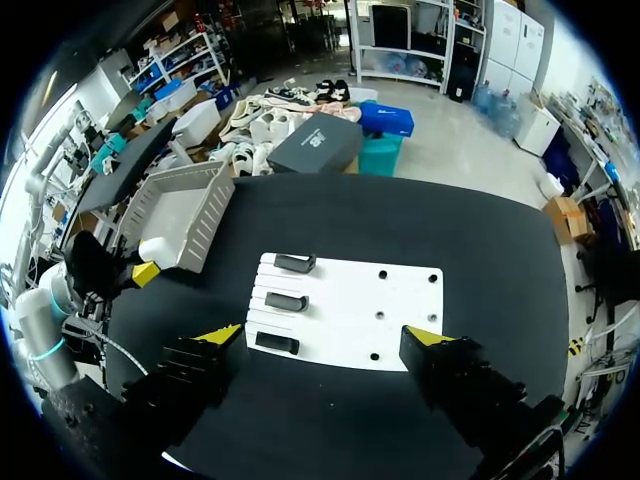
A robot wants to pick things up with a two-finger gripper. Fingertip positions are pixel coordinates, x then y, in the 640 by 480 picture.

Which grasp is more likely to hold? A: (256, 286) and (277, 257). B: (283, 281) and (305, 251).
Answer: B

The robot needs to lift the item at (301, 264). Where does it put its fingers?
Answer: [[295, 279], [300, 254]]

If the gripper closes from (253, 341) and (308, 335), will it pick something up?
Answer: Yes

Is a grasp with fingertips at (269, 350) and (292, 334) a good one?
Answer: No

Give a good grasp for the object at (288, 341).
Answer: [[278, 356], [283, 328]]

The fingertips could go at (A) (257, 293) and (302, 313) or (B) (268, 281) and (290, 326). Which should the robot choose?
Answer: B

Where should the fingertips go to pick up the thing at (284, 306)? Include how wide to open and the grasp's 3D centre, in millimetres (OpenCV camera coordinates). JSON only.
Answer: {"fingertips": [[287, 318], [292, 290]], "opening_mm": 42, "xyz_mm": [-50, 79, 302]}

